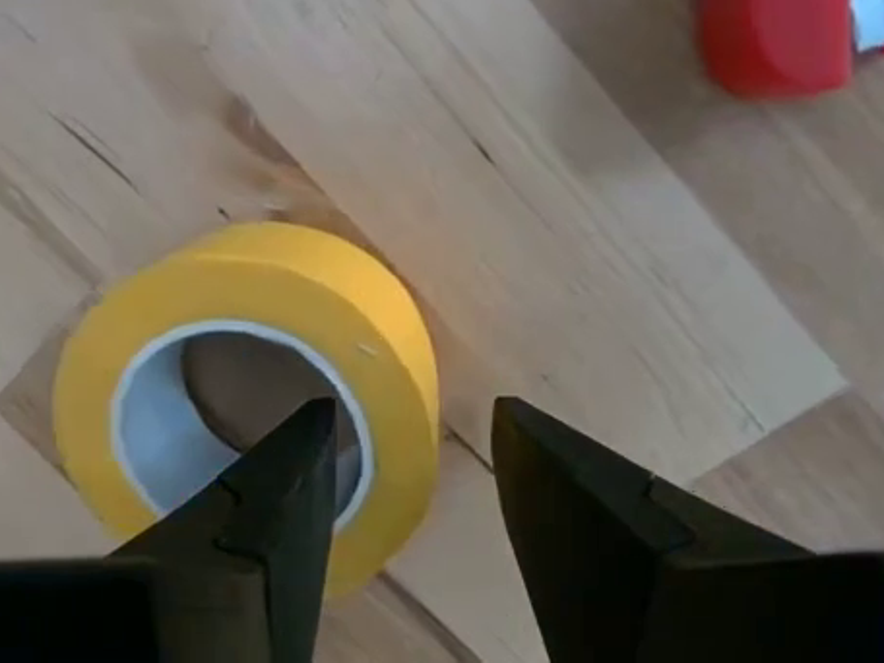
Euclidean distance, fingertips → the yellow tape roll at (251, 276)? Answer: About 4.0 cm.
